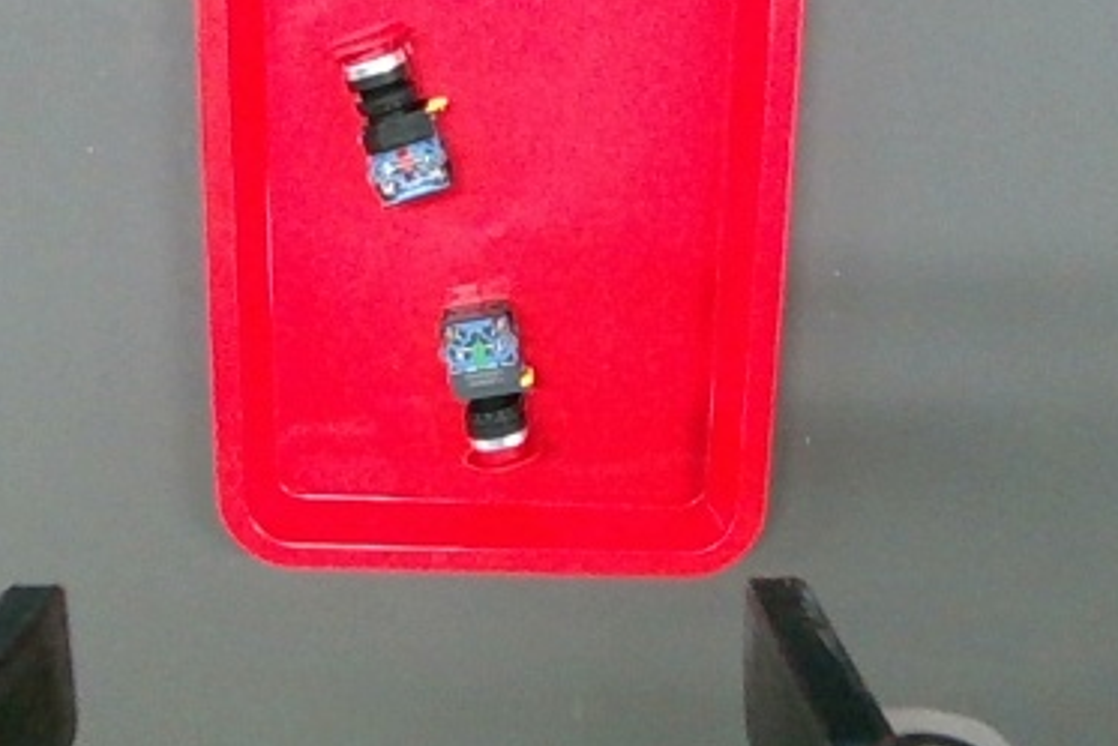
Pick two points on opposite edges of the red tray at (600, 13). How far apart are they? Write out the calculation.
True span ≈ 26.6 cm
Edges: (208, 220), (786, 220)
Span in pixels = 786 - 208 = 578 px
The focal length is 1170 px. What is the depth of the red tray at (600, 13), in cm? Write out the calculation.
Depth = focal length × true span / span in pixels = 1170 × 26.6 / 578 = 53.8 cm
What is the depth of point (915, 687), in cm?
60.2
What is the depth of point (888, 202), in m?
0.549
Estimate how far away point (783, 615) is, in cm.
13.7
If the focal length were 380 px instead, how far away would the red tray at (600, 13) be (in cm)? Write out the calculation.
Depth = focal length × true span / span in pixels = 380 × 26.6 / 578 = 17.5 cm
